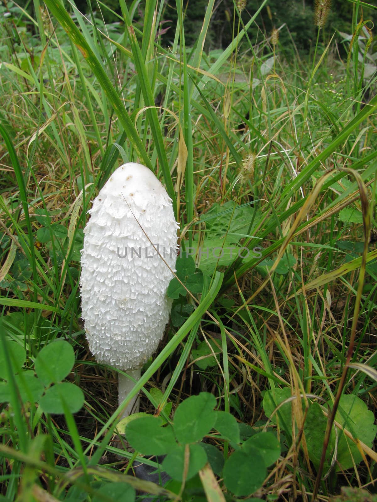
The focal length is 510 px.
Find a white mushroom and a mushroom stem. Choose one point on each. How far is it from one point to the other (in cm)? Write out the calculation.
White mushroom: pixel (128, 270), depth: about 26.8 cm
Mushroom stem: pixel (127, 390), depth: about 31.8 cm
Gap across the image: about 7.7 cm
Depth gap = 31.8 - 26.8 = 5.0 cm
Total distance = sqrt(gap across the image^2 + depth gap^2) = sqrt(7.7^2 + 5.0^2) = 9.2 cm
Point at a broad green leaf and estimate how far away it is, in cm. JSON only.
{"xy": [315, 434], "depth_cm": 26.4}
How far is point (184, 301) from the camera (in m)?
0.33
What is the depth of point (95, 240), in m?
0.27
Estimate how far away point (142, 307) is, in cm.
27.6
